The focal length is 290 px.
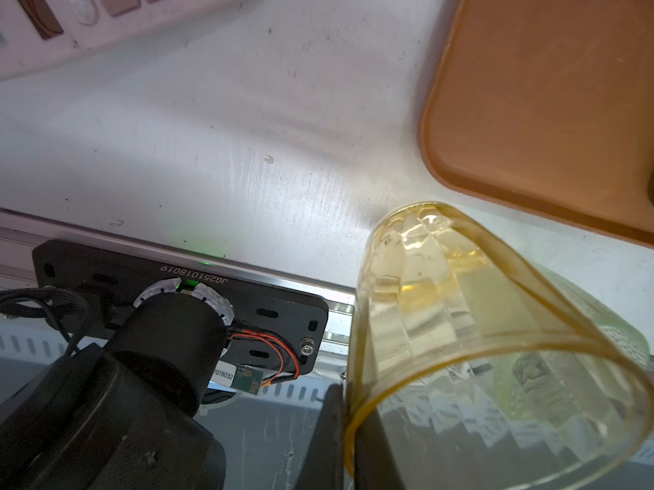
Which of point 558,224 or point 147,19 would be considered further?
point 558,224

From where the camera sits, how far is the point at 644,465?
31.5 cm

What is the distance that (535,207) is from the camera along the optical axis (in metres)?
0.178

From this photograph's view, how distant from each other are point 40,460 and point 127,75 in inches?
6.34

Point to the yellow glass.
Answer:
[468, 333]

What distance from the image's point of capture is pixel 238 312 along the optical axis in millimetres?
218

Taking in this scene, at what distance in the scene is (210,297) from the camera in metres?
0.211

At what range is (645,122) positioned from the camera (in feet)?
0.515

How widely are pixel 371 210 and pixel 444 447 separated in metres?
0.125

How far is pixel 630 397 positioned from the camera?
0.278 feet

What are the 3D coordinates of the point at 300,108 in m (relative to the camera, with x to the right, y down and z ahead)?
(-0.014, -0.072, 0.165)

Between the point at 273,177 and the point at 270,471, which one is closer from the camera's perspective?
the point at 273,177

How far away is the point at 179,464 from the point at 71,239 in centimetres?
16.1

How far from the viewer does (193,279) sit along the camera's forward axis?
0.686 feet

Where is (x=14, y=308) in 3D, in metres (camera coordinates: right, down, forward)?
(-0.206, 0.039, 0.209)

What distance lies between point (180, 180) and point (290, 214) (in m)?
0.070

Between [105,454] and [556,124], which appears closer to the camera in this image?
[105,454]

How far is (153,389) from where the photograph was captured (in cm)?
16.2
